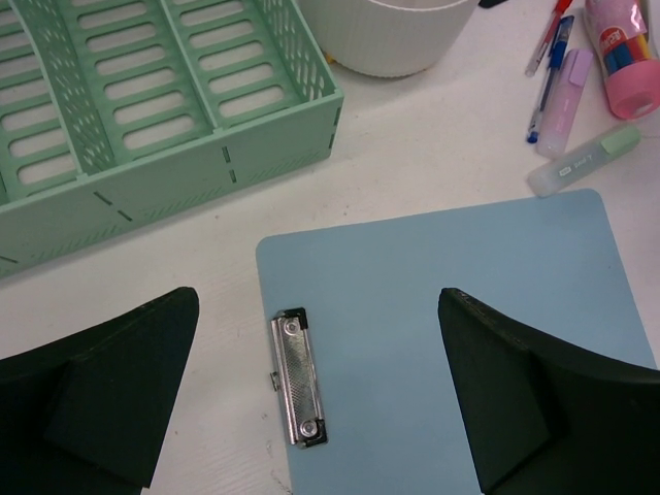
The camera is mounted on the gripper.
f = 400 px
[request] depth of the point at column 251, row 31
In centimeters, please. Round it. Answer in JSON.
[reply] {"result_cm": 35}
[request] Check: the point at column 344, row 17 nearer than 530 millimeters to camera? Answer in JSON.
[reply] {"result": true}
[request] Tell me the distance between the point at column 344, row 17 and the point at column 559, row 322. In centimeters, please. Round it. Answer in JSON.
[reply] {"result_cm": 29}
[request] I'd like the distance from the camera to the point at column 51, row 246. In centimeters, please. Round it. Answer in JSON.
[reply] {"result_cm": 27}
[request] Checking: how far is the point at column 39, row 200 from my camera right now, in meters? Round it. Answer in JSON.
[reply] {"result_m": 0.22}
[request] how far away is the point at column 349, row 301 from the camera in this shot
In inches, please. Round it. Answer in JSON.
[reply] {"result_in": 12}
